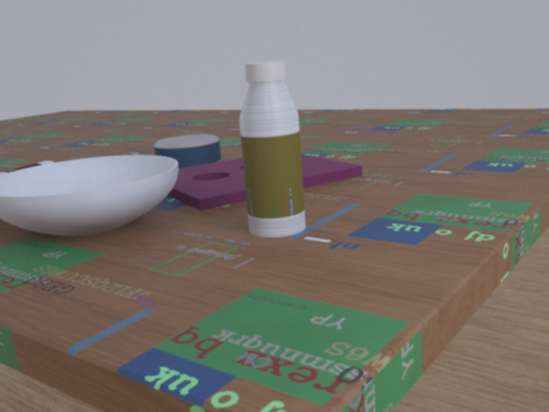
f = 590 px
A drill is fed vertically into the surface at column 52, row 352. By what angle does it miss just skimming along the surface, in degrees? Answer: 0°
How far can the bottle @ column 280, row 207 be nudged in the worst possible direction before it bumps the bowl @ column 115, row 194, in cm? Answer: 7.0 centimeters
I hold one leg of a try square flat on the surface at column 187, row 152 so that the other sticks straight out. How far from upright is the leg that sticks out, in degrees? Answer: 90°
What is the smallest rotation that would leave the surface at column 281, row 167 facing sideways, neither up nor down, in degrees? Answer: 0°
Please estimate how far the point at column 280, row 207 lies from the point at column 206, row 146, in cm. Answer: 31.6 centimeters
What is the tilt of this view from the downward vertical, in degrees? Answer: 75°
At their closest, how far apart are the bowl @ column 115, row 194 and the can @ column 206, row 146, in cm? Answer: 13.8 centimeters
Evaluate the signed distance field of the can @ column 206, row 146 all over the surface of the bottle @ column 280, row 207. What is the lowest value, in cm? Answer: 26.7 centimeters
